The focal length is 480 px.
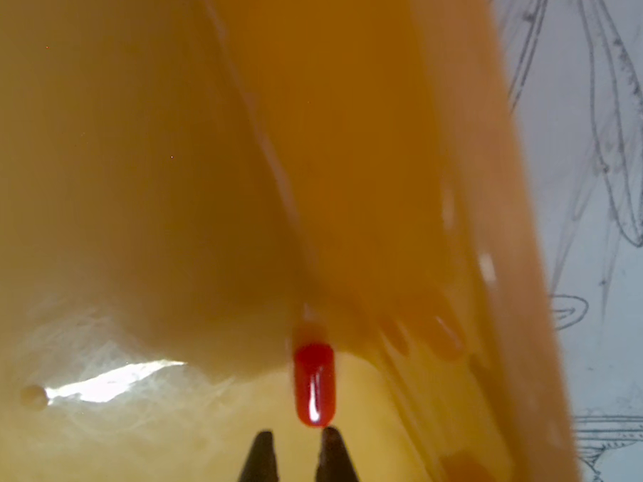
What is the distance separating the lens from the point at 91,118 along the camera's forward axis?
3.42 inches

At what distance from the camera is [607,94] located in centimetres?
10.9

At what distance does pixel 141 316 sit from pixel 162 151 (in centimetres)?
3.5

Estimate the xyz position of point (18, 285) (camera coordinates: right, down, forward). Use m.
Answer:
(-0.062, 0.008, 0.096)

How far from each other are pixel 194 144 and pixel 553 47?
0.078 meters

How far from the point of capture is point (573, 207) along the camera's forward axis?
0.118m

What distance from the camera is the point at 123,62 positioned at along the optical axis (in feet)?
0.275

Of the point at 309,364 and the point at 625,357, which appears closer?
the point at 309,364

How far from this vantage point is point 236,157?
0.095 m

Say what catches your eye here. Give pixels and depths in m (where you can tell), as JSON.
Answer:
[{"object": "shallow yellow plastic tray", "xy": [363, 64]}, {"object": "small bright red rubber sleeve", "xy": [313, 386], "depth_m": 0.114}]

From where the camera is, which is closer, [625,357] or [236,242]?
[236,242]

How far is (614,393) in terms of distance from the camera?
14.4cm

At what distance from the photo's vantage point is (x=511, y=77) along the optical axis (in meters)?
0.102

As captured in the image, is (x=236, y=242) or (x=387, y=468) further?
(x=387, y=468)

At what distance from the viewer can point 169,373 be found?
11.1 centimetres

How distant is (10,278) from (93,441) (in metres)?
0.041

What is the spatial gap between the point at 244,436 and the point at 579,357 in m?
0.090

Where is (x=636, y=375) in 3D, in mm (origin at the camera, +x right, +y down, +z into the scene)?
(86, 33, 143)
